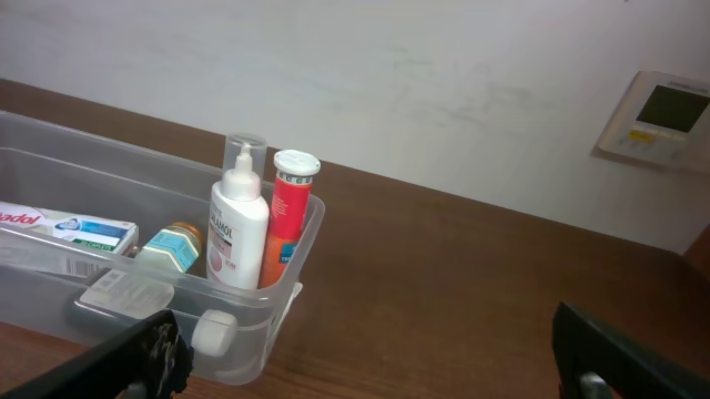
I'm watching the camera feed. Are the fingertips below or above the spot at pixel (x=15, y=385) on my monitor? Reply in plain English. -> The fingertips appear above the spot at pixel (x=15, y=385) in the picture.
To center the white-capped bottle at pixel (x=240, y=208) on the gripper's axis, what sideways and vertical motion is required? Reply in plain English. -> The sideways and vertical offset from the gripper's axis to the white-capped bottle at pixel (x=240, y=208) is 84 mm left and 47 mm down.
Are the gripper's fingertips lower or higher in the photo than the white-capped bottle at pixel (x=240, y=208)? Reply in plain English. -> The gripper's fingertips are lower in the photo.
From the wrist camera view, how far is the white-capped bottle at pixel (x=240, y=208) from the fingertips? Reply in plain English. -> The gap between the jaw tips and the white-capped bottle at pixel (x=240, y=208) is about 193 mm.
